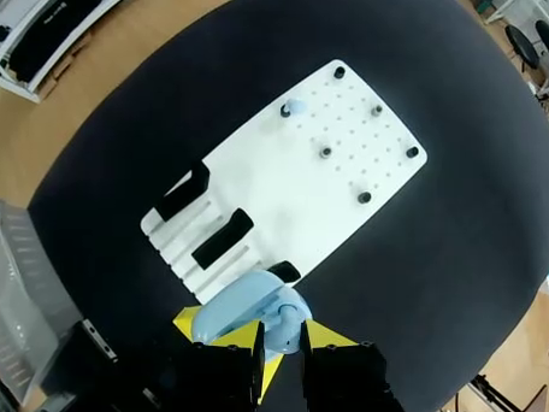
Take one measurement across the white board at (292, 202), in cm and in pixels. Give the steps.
Actual size ≈ 15.8 cm
Opposite edges: (233, 134), (333, 249)
Size in the image = √((333 - 233)² + (249 - 134)²) = 152 px
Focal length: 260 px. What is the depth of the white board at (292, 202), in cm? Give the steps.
Depth = focal length · actual size / size in the image = 260 · 15.8 / 152 = 27.0 cm
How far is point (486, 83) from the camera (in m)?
0.267
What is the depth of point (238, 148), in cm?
24.8
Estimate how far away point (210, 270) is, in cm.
24.9
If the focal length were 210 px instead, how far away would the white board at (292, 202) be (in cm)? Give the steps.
Depth = focal length · actual size / size in the image = 210 · 15.8 / 152 = 21.8 cm
